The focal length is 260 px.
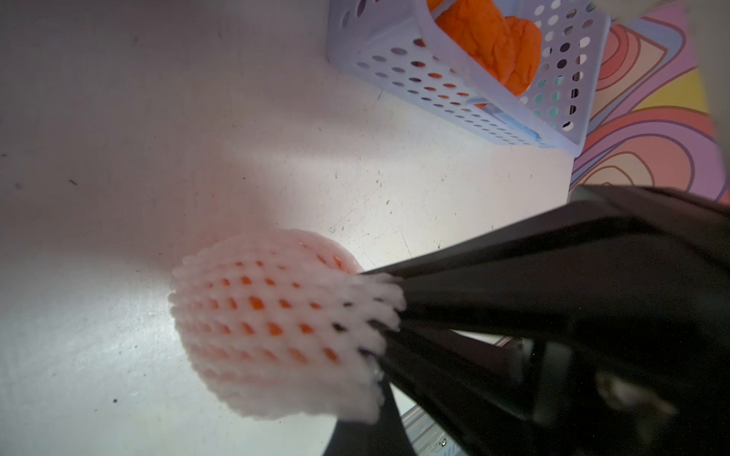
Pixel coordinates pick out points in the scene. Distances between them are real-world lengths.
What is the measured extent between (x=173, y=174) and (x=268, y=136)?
49mm

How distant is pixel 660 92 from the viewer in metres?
0.451

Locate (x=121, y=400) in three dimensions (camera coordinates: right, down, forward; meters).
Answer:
(-0.117, 0.079, 0.121)

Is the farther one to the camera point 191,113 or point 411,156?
point 411,156

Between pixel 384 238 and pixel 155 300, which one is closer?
pixel 155 300

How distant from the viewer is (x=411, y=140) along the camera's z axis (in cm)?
21.3

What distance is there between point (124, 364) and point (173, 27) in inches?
5.73

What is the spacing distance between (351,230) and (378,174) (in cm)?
4.6

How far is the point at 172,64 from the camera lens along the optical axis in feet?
0.369

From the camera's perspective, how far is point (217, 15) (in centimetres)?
12.0

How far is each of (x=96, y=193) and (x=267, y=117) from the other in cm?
8.0

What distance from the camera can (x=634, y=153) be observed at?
1.577ft

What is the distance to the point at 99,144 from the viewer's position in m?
0.103

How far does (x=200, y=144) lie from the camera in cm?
12.4

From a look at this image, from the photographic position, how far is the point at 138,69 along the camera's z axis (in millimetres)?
106

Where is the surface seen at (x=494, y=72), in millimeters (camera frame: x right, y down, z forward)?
(85, -94, 169)

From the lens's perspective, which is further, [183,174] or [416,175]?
[416,175]
